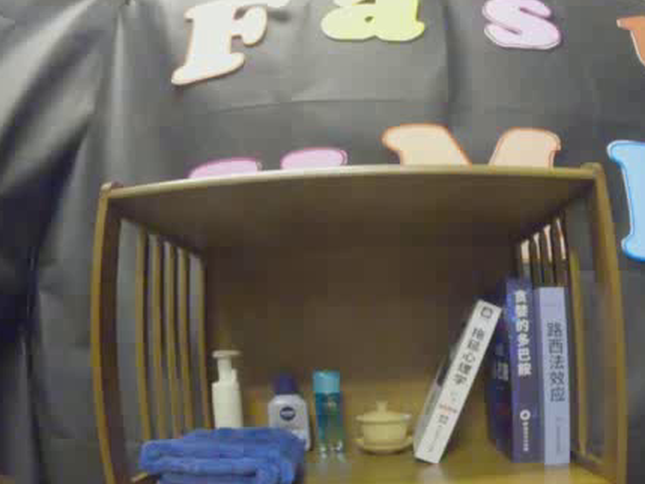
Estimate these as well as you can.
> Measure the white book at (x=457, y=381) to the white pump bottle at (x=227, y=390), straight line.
34.9 cm.
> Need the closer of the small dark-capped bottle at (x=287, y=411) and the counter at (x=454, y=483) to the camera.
The counter.
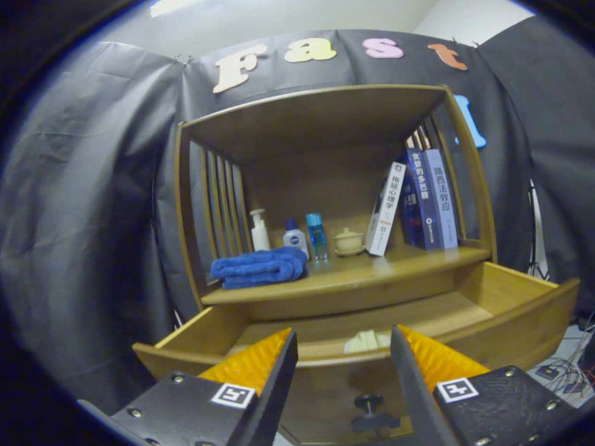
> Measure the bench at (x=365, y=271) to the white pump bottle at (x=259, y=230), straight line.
35.1 cm.
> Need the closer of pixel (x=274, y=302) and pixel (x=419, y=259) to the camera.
Pixel (x=419, y=259).
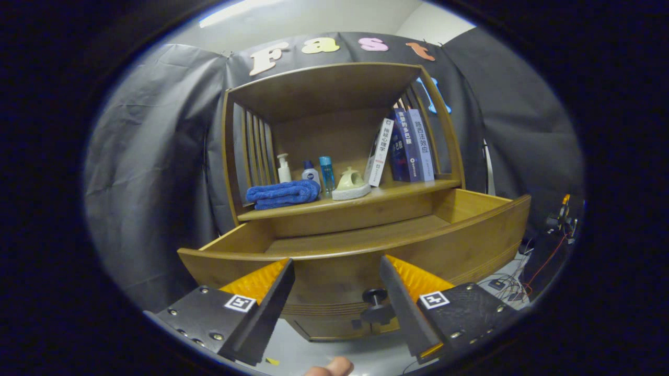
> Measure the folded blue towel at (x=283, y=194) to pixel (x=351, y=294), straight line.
29.6 cm.
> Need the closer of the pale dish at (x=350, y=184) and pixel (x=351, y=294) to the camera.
Pixel (x=351, y=294).
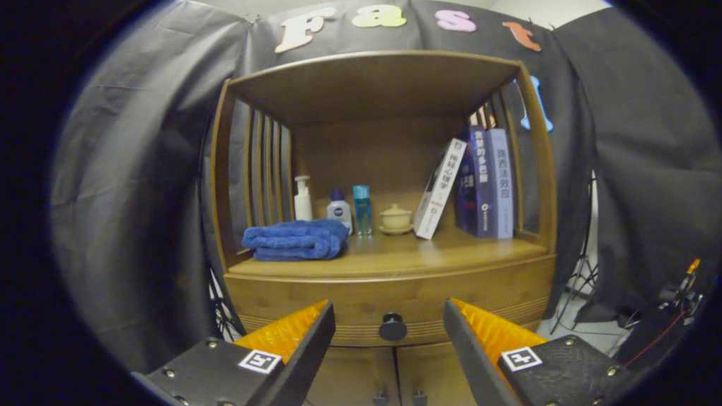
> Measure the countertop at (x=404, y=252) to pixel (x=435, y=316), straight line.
14.2 cm.
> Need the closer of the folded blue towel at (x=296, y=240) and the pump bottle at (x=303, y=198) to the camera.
The folded blue towel.
